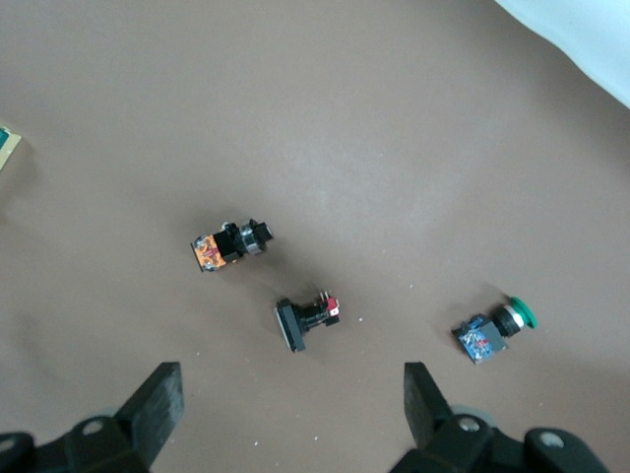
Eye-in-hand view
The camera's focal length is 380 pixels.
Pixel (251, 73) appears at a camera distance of 39.5 cm.
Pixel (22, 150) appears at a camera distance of 39.7 cm.
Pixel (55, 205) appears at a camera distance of 40.2 cm.
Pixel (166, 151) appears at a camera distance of 40.0 cm.
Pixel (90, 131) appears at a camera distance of 39.7 cm.
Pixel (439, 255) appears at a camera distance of 41.3 cm.
